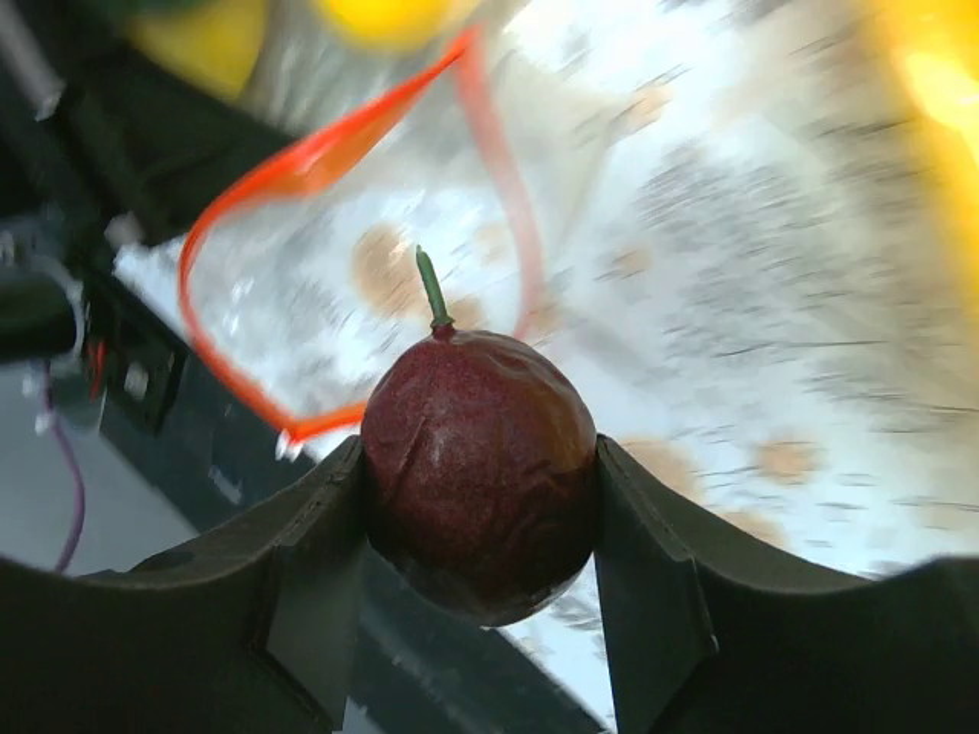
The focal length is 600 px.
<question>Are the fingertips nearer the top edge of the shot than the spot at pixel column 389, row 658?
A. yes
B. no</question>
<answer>A. yes</answer>
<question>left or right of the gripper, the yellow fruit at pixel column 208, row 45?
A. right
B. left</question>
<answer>B. left</answer>
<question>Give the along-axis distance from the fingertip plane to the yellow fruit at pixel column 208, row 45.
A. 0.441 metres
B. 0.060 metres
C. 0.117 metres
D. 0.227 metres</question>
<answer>D. 0.227 metres</answer>
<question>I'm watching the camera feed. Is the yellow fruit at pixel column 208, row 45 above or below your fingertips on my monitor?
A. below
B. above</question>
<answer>B. above</answer>
